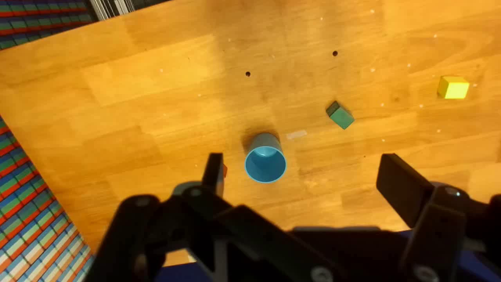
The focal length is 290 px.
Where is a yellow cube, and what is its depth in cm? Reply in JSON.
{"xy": [454, 87], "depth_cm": 52.2}
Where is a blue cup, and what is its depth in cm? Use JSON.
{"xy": [265, 159], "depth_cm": 61.3}
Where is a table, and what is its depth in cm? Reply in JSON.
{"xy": [176, 98], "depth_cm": 58.6}
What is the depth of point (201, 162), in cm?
64.6
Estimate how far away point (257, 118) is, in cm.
59.3
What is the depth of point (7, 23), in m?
0.665
